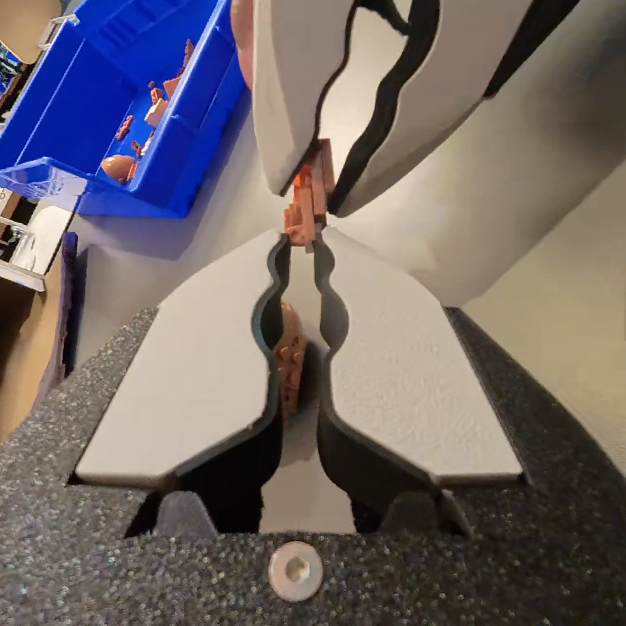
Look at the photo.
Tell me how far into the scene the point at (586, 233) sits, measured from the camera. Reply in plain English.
Depth: 14.8 cm.
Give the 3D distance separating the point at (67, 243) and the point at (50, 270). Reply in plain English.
About 10.3 cm.
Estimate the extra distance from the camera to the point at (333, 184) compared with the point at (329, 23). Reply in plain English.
Something like 2.9 cm.
